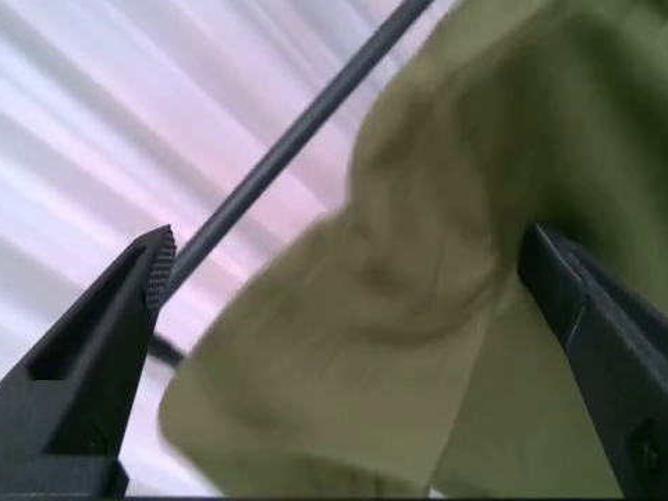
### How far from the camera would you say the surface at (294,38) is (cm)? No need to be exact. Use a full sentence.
The surface at (294,38) sits 103 centimetres from the camera.

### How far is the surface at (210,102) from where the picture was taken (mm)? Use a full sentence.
Relative to the camera, the surface at (210,102) sits at a depth of 999 millimetres.

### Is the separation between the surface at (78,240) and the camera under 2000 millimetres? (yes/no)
yes

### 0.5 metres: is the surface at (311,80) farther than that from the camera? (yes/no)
yes

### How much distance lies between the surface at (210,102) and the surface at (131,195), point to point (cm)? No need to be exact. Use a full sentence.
The surface at (210,102) and the surface at (131,195) sit about 27 centimetres from each other.

